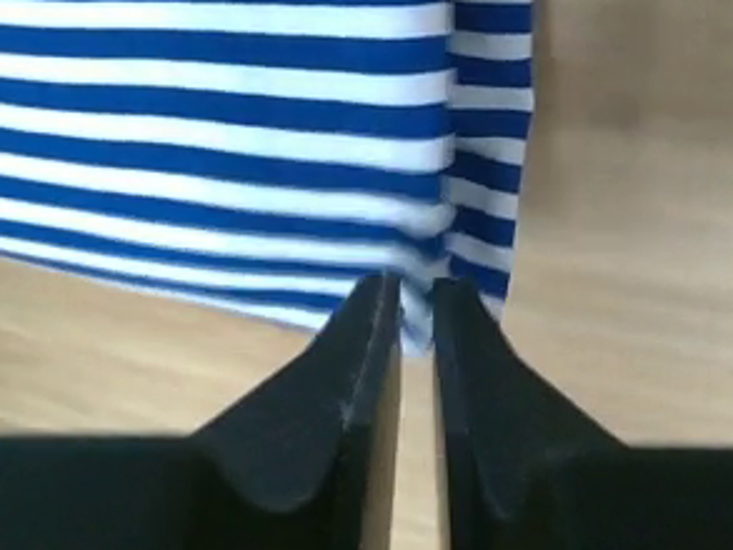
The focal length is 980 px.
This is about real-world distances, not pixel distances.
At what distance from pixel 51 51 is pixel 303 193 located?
0.061 metres

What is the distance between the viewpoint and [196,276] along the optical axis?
0.666ft

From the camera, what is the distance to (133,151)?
0.193m

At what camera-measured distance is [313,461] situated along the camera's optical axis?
80mm

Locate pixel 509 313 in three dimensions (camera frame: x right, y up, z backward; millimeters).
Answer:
(30, -8, -203)

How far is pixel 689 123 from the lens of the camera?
0.167 metres

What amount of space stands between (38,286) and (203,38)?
0.120 metres

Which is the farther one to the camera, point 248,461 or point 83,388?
point 83,388

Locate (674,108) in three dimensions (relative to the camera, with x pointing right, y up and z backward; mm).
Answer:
(54, 29, -167)

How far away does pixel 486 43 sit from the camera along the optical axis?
16.8cm

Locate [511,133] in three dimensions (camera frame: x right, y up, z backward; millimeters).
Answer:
(27, 26, -177)

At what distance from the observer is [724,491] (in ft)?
0.111

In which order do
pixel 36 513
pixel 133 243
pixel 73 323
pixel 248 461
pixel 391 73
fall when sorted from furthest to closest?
pixel 73 323 > pixel 133 243 > pixel 391 73 > pixel 248 461 > pixel 36 513

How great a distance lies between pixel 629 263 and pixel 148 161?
0.311 ft

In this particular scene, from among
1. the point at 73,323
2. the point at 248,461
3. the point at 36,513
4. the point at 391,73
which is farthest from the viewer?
the point at 73,323

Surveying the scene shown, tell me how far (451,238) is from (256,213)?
3.7 centimetres

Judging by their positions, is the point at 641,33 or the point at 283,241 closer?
the point at 641,33

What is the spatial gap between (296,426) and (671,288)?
0.115 meters

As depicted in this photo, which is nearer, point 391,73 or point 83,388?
point 391,73

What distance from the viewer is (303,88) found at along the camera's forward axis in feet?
0.560

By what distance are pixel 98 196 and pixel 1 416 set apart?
0.134 m

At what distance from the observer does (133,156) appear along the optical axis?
19.4 cm

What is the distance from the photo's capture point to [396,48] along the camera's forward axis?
15.9cm
